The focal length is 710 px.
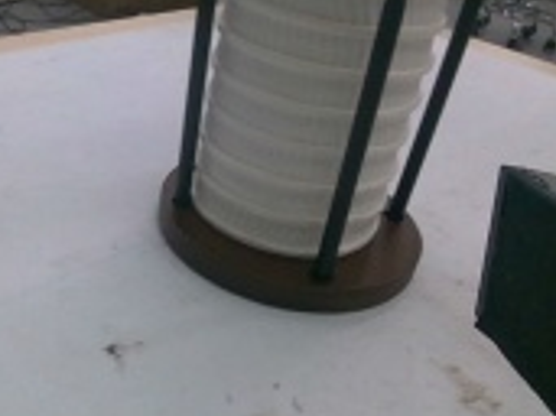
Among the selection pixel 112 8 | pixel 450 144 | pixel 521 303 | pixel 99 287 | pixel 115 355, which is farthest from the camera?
pixel 112 8

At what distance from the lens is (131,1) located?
8.568ft

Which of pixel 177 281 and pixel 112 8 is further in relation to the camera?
pixel 112 8

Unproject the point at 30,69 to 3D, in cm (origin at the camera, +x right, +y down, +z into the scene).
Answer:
(-14.7, -8.2, 40.1)

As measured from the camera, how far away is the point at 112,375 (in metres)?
0.209

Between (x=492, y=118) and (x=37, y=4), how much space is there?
2.473 metres

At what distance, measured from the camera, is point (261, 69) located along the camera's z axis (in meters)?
0.237

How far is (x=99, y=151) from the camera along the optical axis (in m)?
0.331

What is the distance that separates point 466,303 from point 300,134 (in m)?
0.098

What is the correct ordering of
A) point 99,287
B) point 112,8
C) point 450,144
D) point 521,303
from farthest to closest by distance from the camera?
point 112,8 > point 450,144 > point 99,287 > point 521,303

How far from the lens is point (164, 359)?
220mm

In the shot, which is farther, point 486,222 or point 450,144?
point 450,144

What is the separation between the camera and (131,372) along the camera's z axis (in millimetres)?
212

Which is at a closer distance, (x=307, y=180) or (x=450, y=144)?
(x=307, y=180)

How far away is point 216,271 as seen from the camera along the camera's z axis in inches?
10.11

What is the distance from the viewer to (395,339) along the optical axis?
257 millimetres

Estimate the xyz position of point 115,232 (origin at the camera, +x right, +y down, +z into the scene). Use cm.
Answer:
(-6.5, 1.0, 27.6)

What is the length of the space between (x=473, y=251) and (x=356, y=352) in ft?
0.331

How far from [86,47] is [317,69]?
0.878 feet

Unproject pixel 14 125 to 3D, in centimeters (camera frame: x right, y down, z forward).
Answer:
(-13.2, -4.2, 33.7)

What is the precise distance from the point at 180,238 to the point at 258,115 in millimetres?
58

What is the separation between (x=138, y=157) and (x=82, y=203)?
0.054 m

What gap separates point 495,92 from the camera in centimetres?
53.0
